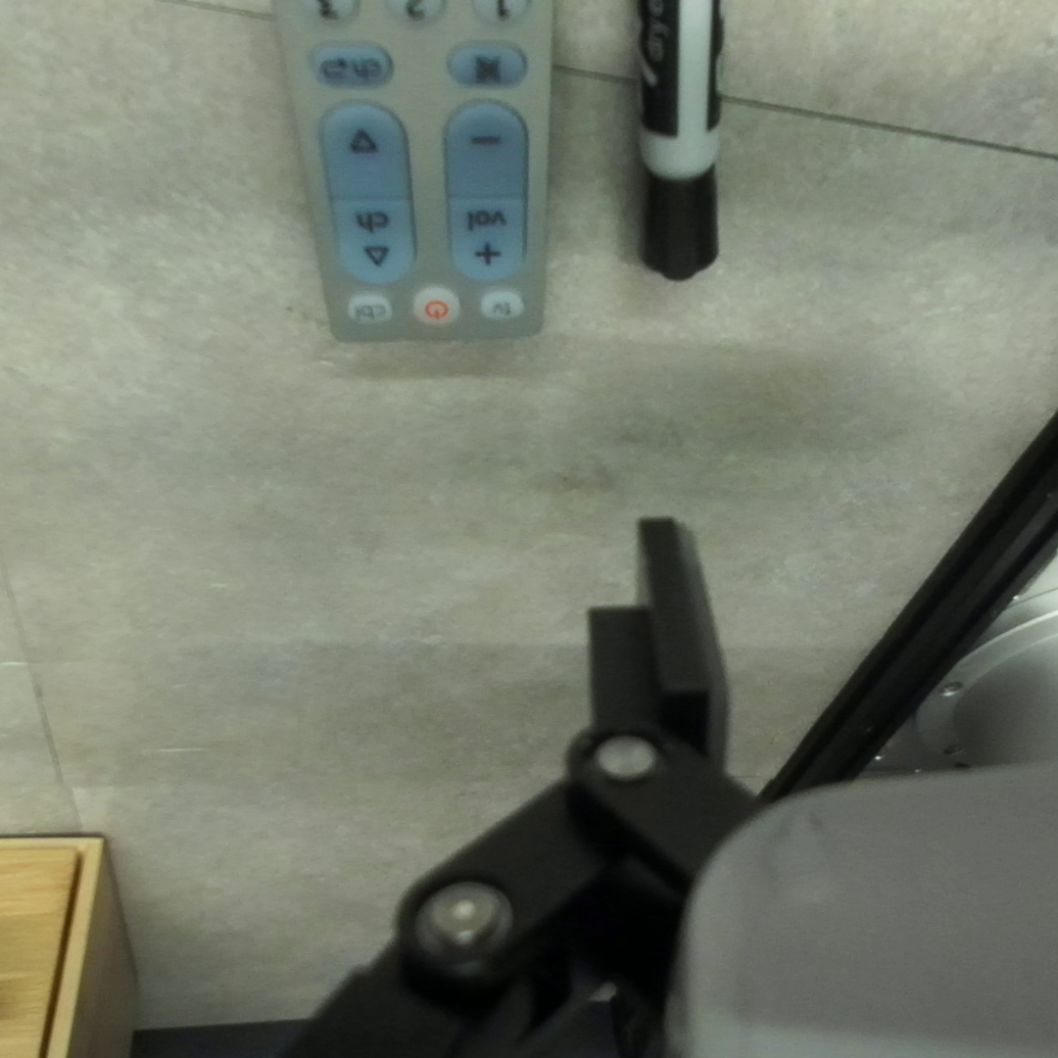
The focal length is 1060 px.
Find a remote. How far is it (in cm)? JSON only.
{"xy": [418, 74], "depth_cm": 18.6}
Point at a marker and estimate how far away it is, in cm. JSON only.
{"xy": [680, 160], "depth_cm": 21.3}
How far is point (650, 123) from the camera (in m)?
0.208
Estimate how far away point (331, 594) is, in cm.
33.4
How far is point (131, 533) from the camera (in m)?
0.301
